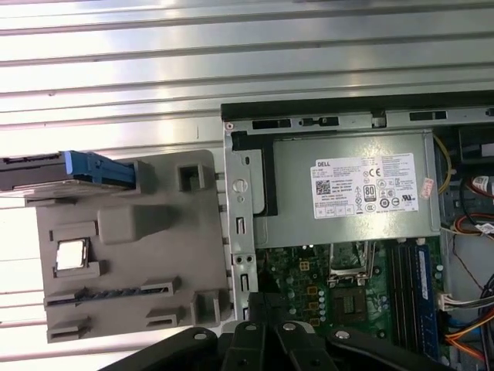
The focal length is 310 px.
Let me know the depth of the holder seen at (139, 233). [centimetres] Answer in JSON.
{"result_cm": 24}
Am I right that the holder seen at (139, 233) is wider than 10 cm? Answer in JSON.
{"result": true}
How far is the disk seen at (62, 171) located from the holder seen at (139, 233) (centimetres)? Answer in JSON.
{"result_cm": 7}
